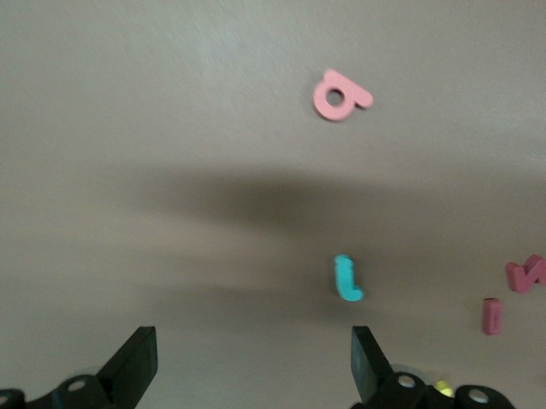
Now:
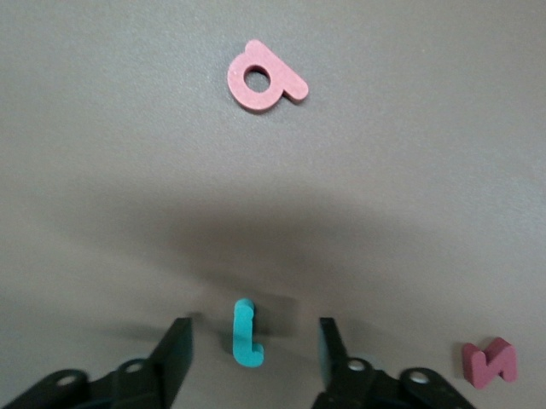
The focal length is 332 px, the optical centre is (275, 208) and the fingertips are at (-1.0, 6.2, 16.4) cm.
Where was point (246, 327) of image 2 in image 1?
[347, 272]
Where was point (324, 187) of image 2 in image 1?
[390, 166]
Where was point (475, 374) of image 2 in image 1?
[517, 283]
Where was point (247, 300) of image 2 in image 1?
[345, 255]
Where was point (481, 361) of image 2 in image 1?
[521, 273]
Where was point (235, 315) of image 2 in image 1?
[338, 265]
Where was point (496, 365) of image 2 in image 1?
[533, 274]
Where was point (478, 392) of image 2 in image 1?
[520, 295]
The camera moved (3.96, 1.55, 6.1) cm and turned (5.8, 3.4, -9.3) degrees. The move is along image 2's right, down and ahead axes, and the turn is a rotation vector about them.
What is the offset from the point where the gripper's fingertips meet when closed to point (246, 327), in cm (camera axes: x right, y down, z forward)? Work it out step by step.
In image 1: (347, 272)
Lens distortion: small
Corrected for the turn = (347, 272) rotated by (-5.8, -3.4, 9.3) degrees = (314, 316)
Parallax in x = 314 - 246 = 68 px
Pixels from centre = 314 - 275 = 39 px
Depth = (focal length · move right - pixels from centre · move ahead) / parallax = (332 · 3.96 - 39 · 6.1) / 68 = (1314.72 - 237.9) / 68 = 1076.82 / 68 = 15.8 cm
Right of the camera = (x - centre x) · depth / focal length = (246 - 275) · 15.8 / 332 = -1.4 cm
Down from the camera = (y - centre y) · depth / focal length = (327 - 208) · 15.8 / 332 = 5.7 cm
Offset = (right, down, depth) - fingertips = (-1.4, 5.7, 15.8) - (-1.0, 6.2, 16.4) = (-0.4, -0.5, -0.6) cm
Would the fingertips close on that exact spot? yes
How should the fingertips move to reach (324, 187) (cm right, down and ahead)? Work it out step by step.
In image 1: (390, 166)
Lens distortion: small
Corrected for the turn = (390, 166) rotated by (-5.8, -3.4, 9.3) degrees = (370, 217)
Parallax in x = 370 - 324 = 46 px
Pixels from centre = 370 - 275 = 95 px
Depth = (focal length · move right - pixels from centre · move ahead) / parallax = (332 · 3.96 - 95 · 6.1) / 46 = (1314.72 - 579.5) / 46 = 735.22 / 46 = 16.0 cm
Right of the camera = (x - centre x) · depth / focal length = (324 - 275) · 16.0 / 332 = 2.4 cm
Down from the camera = (y - centre y) · depth / focal length = (187 - 208) · 16.0 / 332 = -1.0 cm
Offset = (right, down, depth) - fingertips = (2.4, -1.0, 16.0) - (-1.0, 6.2, 16.4) = (3.4, -7.2, -0.4) cm
Would the fingertips close on that exact spot? no
